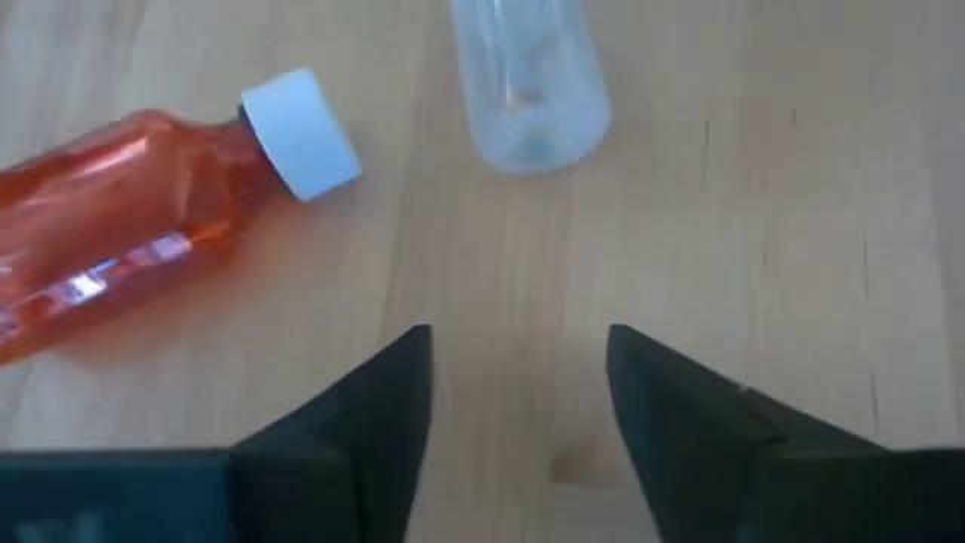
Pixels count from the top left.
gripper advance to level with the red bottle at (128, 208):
1.2 centimeters
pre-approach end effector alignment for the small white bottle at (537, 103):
right: 0.3 centimeters, then up: 5.2 centimeters
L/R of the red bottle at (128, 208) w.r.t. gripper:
left
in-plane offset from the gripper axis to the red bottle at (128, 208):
left: 9.0 centimeters, then up: 3.0 centimeters
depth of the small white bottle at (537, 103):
11.8 centimeters
